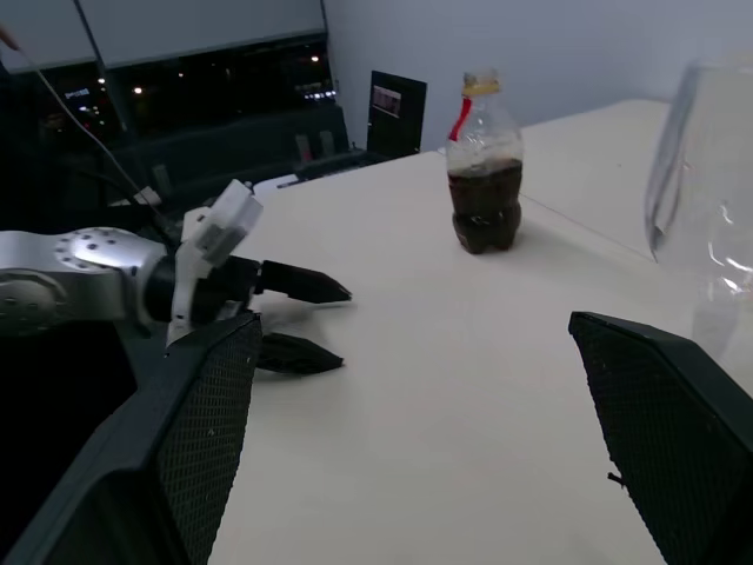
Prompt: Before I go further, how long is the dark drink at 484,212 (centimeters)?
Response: around 15.4 centimeters

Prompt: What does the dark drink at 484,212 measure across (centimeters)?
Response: around 6.8 centimeters

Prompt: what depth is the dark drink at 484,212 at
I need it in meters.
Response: around 0.405 meters

